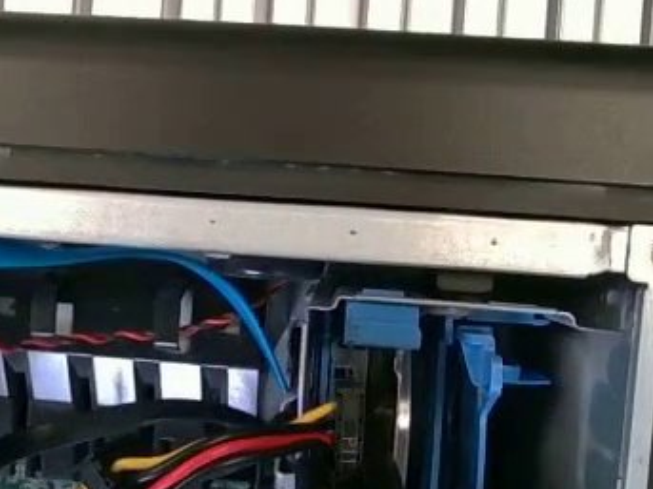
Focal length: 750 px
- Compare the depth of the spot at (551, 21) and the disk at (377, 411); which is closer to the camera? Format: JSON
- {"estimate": "disk at (377, 411)"}
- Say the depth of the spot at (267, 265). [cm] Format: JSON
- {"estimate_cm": 18.0}
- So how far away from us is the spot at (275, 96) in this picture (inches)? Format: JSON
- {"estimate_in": 5.9}
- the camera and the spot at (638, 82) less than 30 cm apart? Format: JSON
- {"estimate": true}
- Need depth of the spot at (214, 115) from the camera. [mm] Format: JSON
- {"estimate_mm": 150}
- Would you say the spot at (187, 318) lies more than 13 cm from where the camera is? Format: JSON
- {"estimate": true}
